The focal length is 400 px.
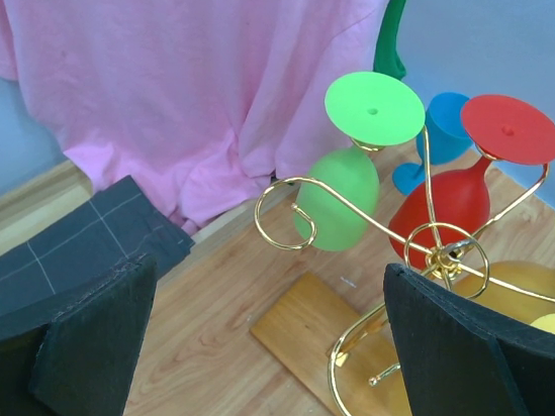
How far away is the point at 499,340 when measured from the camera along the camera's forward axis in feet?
0.25

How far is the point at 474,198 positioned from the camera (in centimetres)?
34.9

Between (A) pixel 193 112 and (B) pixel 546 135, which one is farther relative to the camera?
(A) pixel 193 112

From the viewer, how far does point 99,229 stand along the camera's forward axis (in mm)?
543

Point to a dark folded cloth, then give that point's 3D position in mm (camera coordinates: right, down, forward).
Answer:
[91, 240], at (-256, 45, 534)

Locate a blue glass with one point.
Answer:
[440,134]

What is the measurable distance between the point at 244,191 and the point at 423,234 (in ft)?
1.06

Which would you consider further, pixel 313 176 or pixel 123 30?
pixel 123 30

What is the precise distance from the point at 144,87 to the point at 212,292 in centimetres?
28.8

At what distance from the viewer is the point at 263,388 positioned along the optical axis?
19.77 inches

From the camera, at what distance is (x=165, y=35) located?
0.41 m

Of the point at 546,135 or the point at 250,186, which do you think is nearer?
the point at 546,135

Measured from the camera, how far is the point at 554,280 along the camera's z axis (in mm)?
297

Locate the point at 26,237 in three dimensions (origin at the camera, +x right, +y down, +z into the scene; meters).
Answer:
(-0.365, 0.043, 0.560)

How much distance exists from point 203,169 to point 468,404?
0.55 metres

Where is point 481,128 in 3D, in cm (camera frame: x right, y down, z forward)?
(15.3, -5.9, 29.9)

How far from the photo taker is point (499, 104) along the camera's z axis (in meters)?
0.32

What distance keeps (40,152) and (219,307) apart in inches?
13.96

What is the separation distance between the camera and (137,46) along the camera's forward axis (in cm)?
42.1
